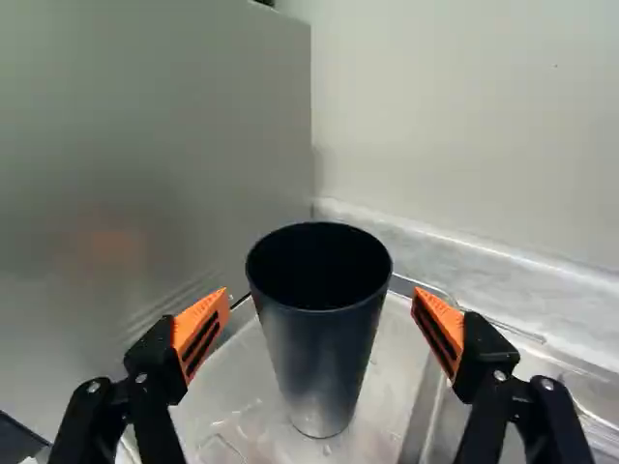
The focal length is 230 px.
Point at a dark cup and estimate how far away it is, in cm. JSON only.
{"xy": [316, 275], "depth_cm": 19.4}
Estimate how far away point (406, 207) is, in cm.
35.3
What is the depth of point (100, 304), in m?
0.167
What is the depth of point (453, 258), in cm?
32.2
